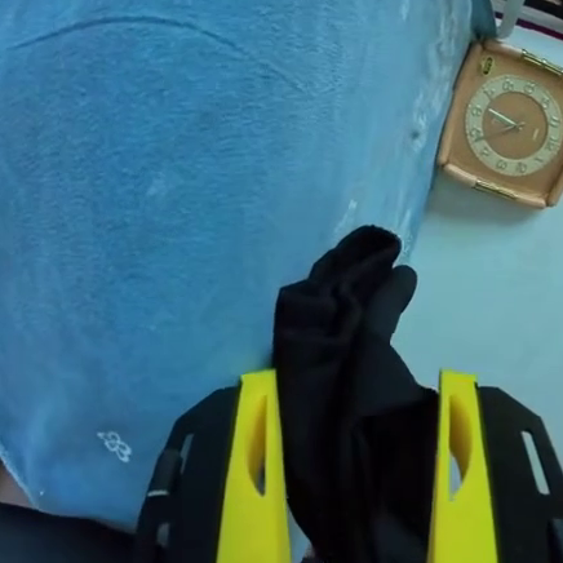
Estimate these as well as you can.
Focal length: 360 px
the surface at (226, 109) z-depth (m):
0.19
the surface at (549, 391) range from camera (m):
1.42
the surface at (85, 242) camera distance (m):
0.20
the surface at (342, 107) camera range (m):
0.33
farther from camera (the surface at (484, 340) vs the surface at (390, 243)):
surface at (484, 340)
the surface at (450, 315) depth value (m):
1.58
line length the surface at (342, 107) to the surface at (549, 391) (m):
1.80
